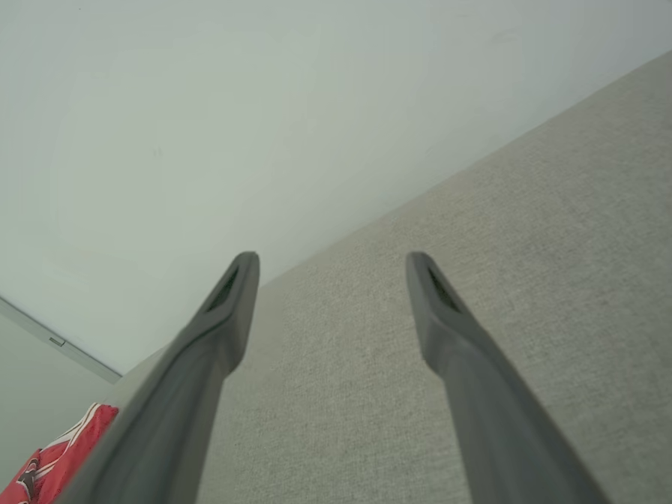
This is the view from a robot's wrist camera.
> Which has the larger depth value, the point at (349, 228) or the garment at (57, 463)?
a: the garment at (57, 463)
b: the point at (349, 228)
b: the point at (349, 228)
> If I drew a straight line from the point at (539, 374) to the garment at (57, 463), how long would it be?
a: 0.139 m
b: 0.289 m
c: 1.240 m
d: 0.598 m
d: 0.598 m
> Can you tell how much farther the camera is from the point at (136, 278) than from the point at (563, 124)?
a: 0.796 m
b: 0.453 m
b: 0.453 m
